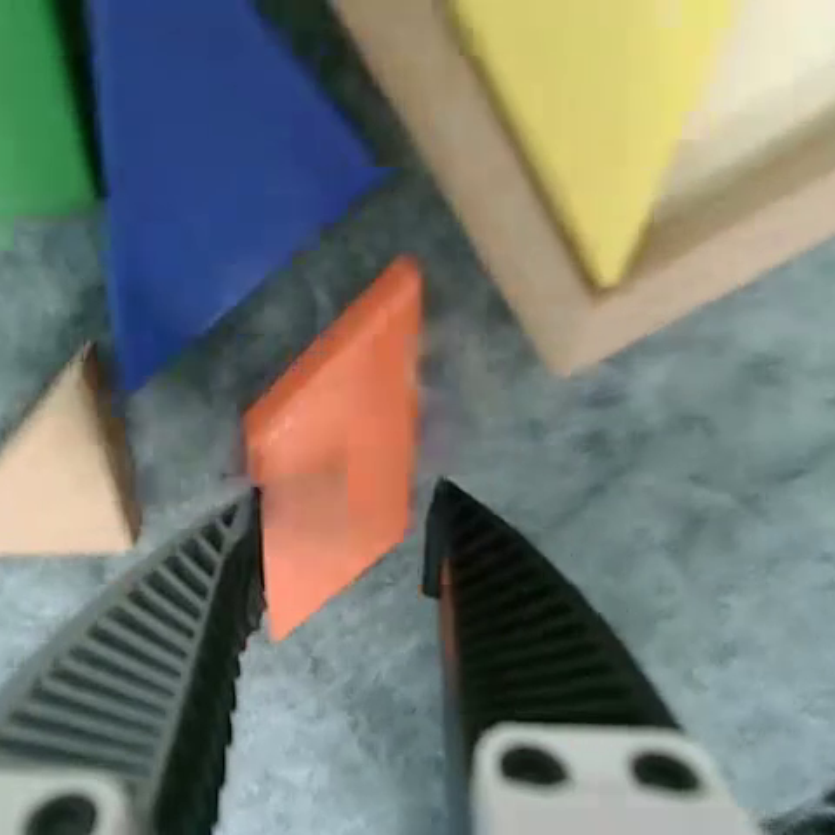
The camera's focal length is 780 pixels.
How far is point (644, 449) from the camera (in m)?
0.136
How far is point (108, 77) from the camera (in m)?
0.085
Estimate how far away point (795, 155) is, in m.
0.104
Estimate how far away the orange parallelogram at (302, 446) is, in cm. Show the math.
Actual span ≈ 2.8 cm
Opposite edges: (241, 445), (415, 450)
Span in pixels = sqrt((415 - 241)^2 + (450 - 445)^2) = 174 px
Depth = focal length * actual span / span in pixels = 780 * 2.8 / 174 = 12.6 cm
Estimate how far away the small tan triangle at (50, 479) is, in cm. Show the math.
Actual span ≈ 2.4 cm
Opposite edges: (3, 442), (131, 543)
Span in pixels = sqrt((131 - 3)^2 + (543 - 442)^2) = 163 px
Depth = focal length * actual span / span in pixels = 780 * 2.4 / 163 = 11.5 cm
